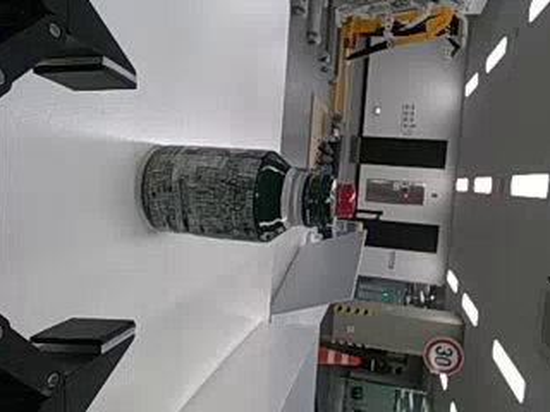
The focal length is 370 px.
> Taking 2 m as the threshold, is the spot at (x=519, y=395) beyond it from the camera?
yep
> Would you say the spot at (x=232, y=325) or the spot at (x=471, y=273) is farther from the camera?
Farther: the spot at (x=471, y=273)
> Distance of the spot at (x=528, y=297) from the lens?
Close to 4.25 m.
